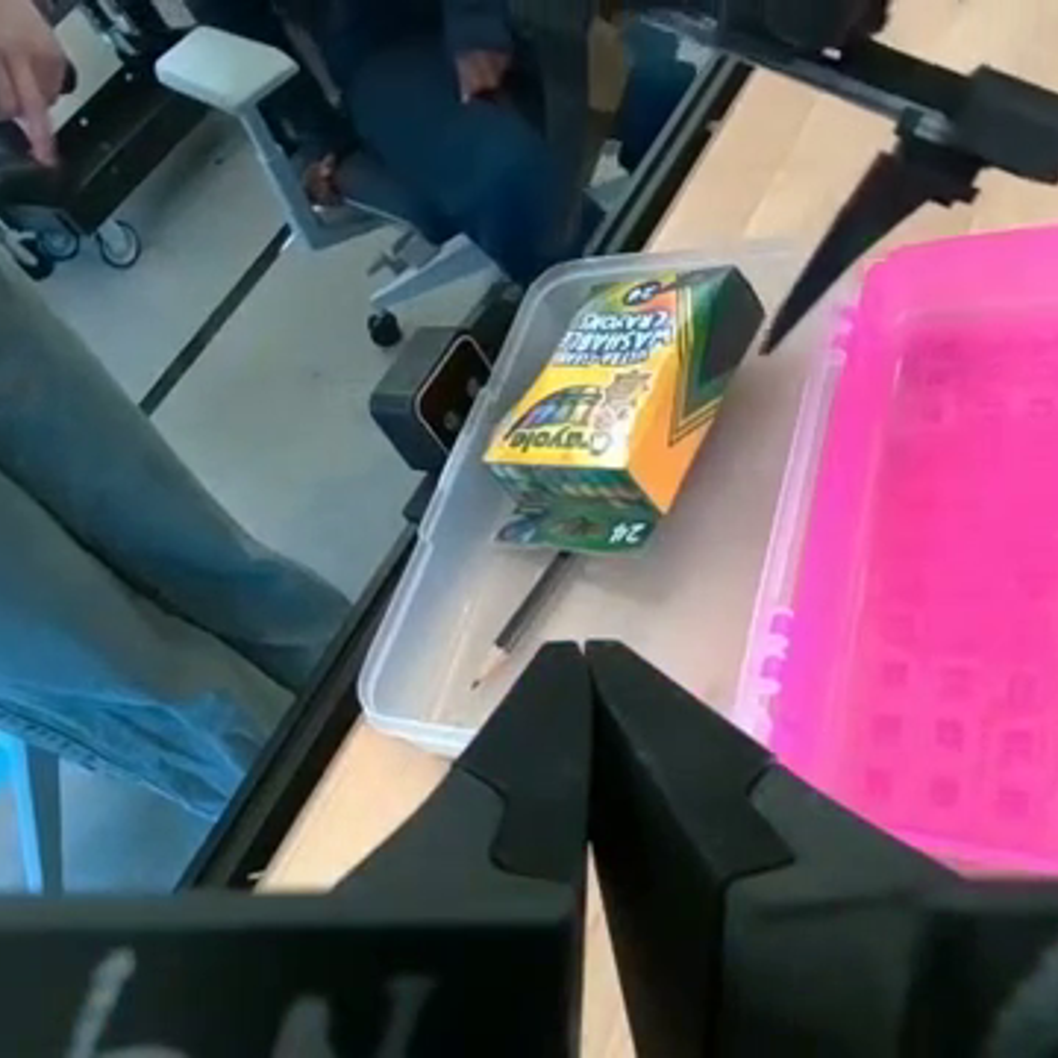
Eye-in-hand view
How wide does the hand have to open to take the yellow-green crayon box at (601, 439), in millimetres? Close to 63 millimetres.
